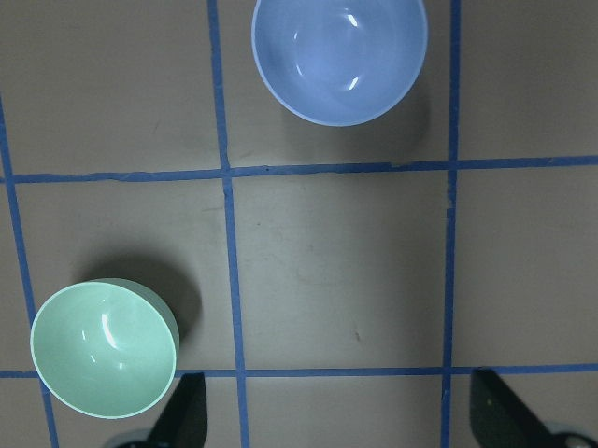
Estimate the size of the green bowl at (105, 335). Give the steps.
Physical size ≈ 14.4 cm
Edges: (31, 338), (176, 356)
Size in the image = √((176 - 31)² + (356 - 338)²) = 146 px
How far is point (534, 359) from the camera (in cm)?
49.6
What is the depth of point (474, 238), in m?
0.471
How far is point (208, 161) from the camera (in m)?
0.465
